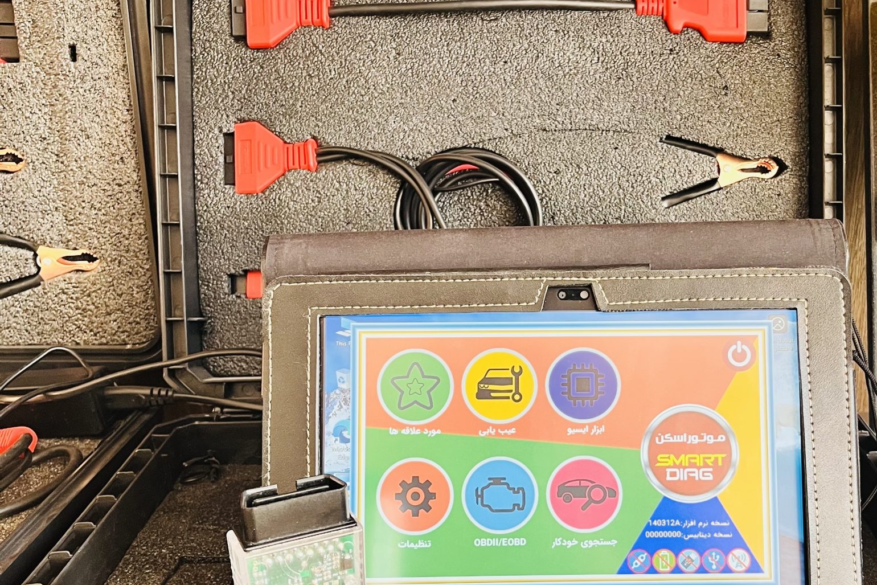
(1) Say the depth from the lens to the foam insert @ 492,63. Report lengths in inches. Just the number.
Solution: 28.4
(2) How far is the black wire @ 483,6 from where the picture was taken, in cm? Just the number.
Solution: 70.9
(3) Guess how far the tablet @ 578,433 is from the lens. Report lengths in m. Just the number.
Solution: 0.539
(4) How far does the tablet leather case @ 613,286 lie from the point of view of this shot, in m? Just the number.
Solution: 0.551
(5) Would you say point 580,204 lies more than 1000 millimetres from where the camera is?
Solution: No.
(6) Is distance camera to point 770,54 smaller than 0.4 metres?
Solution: No.
